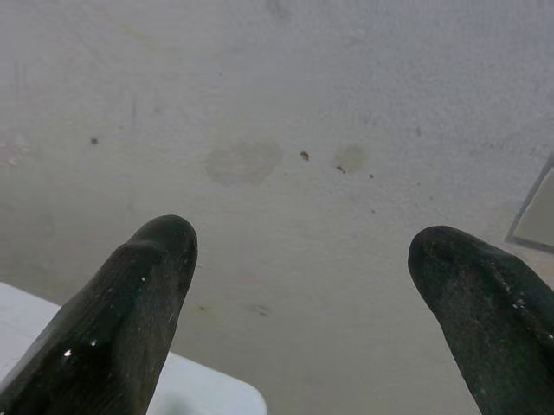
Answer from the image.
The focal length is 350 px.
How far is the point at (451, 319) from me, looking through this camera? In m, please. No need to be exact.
About 0.08 m from the camera.
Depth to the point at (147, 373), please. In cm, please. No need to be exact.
About 7 cm from the camera.
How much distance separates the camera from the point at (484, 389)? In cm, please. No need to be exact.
Depth: 7 cm.
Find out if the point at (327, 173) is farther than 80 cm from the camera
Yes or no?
No.
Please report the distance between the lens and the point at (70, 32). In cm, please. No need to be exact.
Approximately 34 cm.
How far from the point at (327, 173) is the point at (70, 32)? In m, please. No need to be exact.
approx 0.29 m
